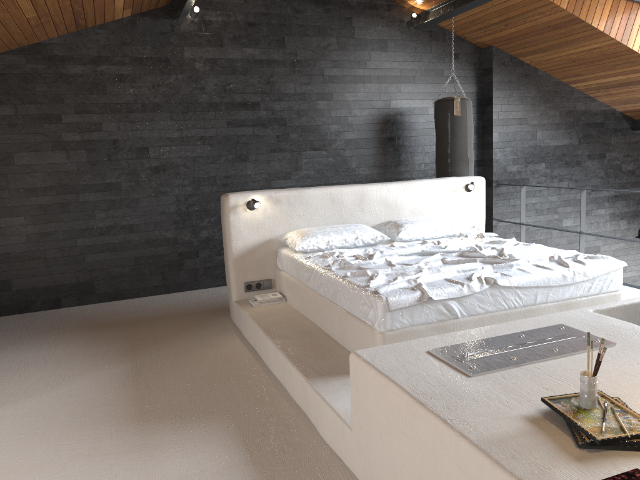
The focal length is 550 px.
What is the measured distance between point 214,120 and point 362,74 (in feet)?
6.06

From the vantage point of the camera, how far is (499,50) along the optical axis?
692 cm

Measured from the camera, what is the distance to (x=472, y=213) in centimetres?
548

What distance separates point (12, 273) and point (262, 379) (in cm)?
320

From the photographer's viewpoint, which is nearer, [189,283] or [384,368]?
[384,368]

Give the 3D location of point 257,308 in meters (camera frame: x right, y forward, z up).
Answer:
(-0.50, 4.44, -0.56)

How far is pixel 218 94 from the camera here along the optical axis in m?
5.88

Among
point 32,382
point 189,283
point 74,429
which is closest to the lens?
point 74,429

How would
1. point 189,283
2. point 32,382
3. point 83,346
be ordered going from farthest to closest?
point 189,283
point 83,346
point 32,382

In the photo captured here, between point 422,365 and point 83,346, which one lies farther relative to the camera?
point 83,346

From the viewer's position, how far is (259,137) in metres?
6.11

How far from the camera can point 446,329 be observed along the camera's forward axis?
10.3 feet

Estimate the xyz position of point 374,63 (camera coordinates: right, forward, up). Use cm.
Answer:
(64, 653, 207)

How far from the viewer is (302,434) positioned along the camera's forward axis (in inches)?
112

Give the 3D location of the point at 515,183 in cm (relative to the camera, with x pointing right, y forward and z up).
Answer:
(257, 727, 73)

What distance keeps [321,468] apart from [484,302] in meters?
1.37

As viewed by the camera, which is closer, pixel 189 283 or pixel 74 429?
pixel 74 429

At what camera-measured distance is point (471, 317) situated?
322 centimetres

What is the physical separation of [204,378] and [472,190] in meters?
3.20

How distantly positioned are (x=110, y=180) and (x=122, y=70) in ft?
3.62

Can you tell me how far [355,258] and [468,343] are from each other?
180cm

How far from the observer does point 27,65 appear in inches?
204

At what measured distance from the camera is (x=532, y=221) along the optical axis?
745cm
